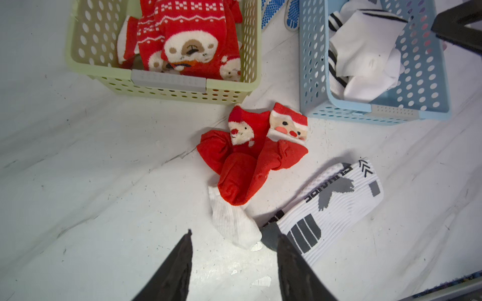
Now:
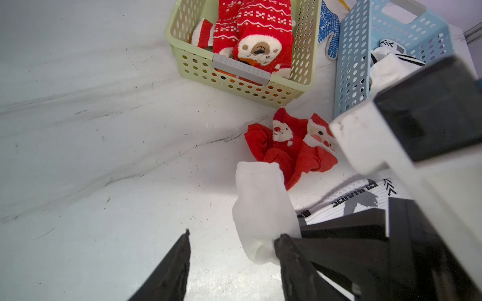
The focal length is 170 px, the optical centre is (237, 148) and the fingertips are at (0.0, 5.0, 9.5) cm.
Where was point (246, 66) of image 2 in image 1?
[174, 76]
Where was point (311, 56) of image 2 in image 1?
[256, 42]
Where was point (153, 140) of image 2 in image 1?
[100, 176]
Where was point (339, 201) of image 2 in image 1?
[313, 194]
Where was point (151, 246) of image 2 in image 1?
[120, 286]
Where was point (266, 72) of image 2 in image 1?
[201, 78]
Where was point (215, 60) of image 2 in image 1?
[135, 79]
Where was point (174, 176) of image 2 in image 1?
[131, 209]
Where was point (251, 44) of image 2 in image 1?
[178, 45]
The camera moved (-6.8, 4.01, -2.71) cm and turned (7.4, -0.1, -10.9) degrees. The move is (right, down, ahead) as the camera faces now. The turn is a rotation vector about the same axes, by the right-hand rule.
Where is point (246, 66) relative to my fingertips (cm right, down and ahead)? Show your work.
Match in image 1: (174, 76)
Lens distortion: small
Corrected for the turn = (174, 76) rotated by (-7.4, 0.1, 10.9) degrees = (189, 91)
Shift in x = 189 - 246 = -57 px
Pixels from centre = 189 - 237 = -48 px
Depth = (focal length * move right - pixels from centre * move ahead) / shift = (170 * (-6.8) - (-48) * (-2.71)) / (-57) = (-1156 - 130.08) / (-57) = -1286.08 / (-57) = 22.6 cm
Right of the camera: about 1.2 cm
Down from the camera: about -10.3 cm
From the fingertips = (right, down, depth) - fingertips = (1.2, -10.3, 22.6) - (0.0, 5.0, 9.5) = (1.2, -15.3, 13.1) cm
Would closing now pinch that exact spot? no
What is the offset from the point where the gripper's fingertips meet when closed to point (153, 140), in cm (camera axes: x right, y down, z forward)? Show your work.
Match in image 1: (100, 176)
Lens distortion: small
Corrected for the turn = (100, 176) rotated by (-7.4, 0.1, 10.9) degrees = (93, 172)
Shift in x = 93 - 153 = -60 px
Pixels from centre = 93 - 237 = -144 px
Depth = (focal length * move right - pixels from centre * move ahead) / shift = (170 * (-6.8) - (-144) * (-2.71)) / (-60) = (-1156 - 390.24) / (-60) = -1546.24 / (-60) = 25.8 cm
Right of the camera: about -12.7 cm
Down from the camera: about -1.0 cm
From the fingertips = (right, down, depth) - fingertips = (-12.7, -1.0, 25.8) - (0.0, 5.0, 9.5) = (-12.7, -6.0, 16.3) cm
Would closing now pinch that exact spot? no
